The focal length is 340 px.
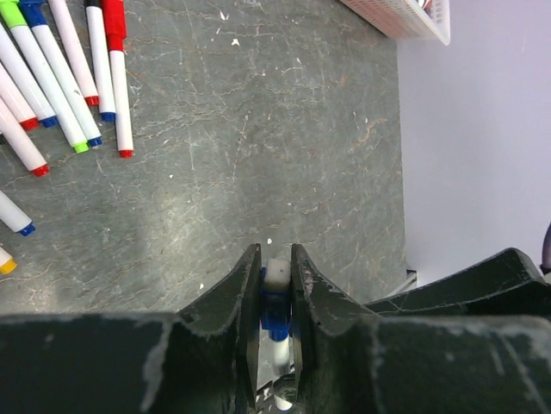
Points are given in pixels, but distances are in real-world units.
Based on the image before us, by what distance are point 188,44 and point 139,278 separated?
0.195m

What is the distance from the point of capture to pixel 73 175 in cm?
21.0

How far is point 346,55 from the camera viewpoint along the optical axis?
0.523m

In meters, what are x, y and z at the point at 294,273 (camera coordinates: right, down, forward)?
(0.004, 0.022, 0.108)

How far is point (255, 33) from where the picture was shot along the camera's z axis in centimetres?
35.1

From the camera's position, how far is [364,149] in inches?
22.39

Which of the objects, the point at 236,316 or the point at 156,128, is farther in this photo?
the point at 156,128

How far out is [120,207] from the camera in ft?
0.767

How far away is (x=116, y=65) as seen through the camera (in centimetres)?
22.4

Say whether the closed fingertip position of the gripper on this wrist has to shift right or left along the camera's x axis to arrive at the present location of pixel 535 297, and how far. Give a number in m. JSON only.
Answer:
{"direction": "right", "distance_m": 0.118}

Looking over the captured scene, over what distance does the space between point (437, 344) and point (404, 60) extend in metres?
0.830

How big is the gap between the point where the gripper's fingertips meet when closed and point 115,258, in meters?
0.139

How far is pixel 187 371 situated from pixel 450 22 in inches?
33.10

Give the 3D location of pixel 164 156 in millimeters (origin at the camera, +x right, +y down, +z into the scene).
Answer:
(-91, -39, 263)

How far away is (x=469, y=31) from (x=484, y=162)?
0.868 ft

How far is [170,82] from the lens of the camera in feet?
0.878

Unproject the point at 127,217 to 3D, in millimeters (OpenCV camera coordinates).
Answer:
(-109, 8, 238)

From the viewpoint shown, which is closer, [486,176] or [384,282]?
[384,282]

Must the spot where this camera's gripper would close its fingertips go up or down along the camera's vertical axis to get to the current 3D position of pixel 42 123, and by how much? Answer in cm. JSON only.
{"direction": "up", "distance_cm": 6.7}

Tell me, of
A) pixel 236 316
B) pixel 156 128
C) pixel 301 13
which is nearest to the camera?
pixel 236 316

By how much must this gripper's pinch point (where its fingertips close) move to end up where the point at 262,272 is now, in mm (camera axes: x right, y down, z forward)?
(-5, 5, -24)

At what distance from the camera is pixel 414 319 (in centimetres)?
3.4

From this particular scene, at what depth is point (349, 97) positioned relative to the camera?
52.9cm

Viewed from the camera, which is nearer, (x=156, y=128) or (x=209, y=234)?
(x=156, y=128)

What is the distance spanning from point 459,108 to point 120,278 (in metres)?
0.710

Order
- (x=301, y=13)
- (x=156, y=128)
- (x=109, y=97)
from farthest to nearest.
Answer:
(x=301, y=13), (x=156, y=128), (x=109, y=97)

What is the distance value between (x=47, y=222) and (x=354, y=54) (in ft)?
1.646
